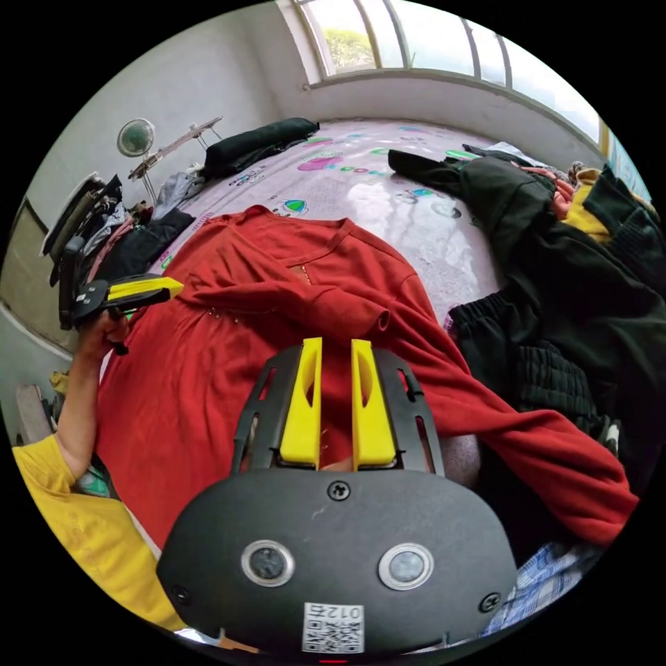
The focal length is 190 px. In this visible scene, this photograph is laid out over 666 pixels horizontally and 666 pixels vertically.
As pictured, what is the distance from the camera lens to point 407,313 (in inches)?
7.47

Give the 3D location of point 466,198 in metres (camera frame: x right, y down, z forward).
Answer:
(0.280, -0.300, 0.289)

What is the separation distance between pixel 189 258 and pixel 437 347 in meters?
0.506

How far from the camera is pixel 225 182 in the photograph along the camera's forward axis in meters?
0.642

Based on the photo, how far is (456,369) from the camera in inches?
6.24

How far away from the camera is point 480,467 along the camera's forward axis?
0.139 meters

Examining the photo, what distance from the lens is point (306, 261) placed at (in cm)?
27.9

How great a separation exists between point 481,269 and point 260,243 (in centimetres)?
37.7

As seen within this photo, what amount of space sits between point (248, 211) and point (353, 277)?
13.47 inches

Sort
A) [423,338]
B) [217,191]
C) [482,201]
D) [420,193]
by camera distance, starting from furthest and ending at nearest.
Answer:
1. [217,191]
2. [420,193]
3. [482,201]
4. [423,338]

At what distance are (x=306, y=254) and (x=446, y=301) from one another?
212mm

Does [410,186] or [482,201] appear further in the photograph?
[410,186]

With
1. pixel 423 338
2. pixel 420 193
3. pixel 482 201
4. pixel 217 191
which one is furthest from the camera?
pixel 217 191

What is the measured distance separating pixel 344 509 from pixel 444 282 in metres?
0.269

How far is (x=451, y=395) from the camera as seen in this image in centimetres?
15.1

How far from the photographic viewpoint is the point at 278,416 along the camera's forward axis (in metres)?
0.071

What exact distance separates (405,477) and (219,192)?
3.172 ft

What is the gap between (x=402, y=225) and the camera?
0.289 m

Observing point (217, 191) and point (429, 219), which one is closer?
point (429, 219)

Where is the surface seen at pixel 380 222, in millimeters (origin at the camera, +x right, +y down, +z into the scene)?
(81, -207, 301)

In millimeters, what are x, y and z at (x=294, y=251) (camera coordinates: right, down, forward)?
(-65, -145, 296)

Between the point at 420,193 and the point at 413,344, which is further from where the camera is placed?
the point at 420,193

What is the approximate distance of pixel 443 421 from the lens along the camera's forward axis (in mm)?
131
